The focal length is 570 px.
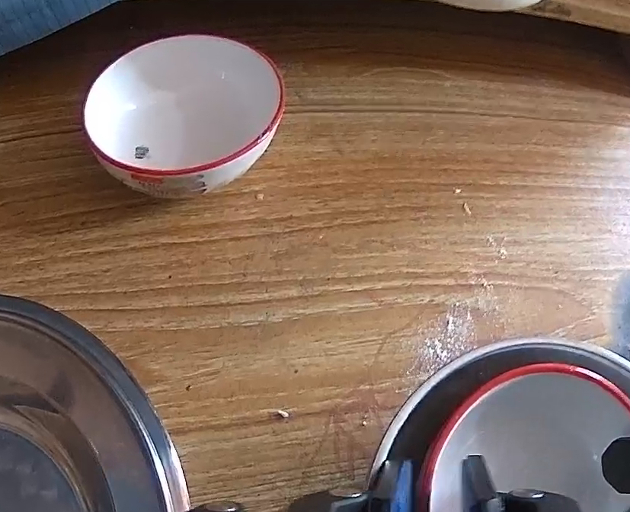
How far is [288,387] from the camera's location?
213 millimetres

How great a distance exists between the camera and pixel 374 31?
0.334m

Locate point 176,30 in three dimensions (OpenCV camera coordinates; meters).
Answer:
(-0.087, -0.134, 0.317)

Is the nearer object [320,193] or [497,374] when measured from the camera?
[497,374]

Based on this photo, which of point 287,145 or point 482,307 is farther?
point 287,145

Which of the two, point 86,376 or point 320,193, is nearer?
point 86,376

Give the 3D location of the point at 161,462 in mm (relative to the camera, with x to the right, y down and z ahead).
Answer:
(-50, 61, 164)

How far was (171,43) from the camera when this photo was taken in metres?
0.256

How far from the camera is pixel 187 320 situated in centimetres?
22.3

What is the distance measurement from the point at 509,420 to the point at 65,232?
198 mm

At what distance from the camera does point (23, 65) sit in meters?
0.293

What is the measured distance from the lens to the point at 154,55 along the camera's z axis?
255 millimetres

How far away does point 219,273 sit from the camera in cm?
23.6

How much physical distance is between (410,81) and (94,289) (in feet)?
0.664

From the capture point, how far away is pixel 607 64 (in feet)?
1.176

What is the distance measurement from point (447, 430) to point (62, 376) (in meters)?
0.128

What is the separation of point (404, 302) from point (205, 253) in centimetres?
8.7

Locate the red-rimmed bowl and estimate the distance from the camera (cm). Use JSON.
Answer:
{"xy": [538, 464], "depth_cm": 15.6}
